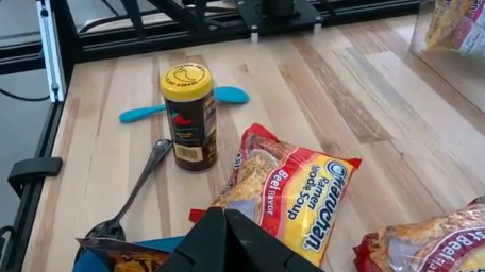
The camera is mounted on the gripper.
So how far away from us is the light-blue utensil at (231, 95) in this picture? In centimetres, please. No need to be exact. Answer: 46
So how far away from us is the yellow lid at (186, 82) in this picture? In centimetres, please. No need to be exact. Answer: 31
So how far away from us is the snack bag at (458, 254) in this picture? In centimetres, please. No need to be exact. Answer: 23
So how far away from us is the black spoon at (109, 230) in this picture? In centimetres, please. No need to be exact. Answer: 32
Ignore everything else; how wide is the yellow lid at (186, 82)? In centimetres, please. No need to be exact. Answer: 5
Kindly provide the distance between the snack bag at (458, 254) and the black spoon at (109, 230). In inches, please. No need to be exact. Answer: 11
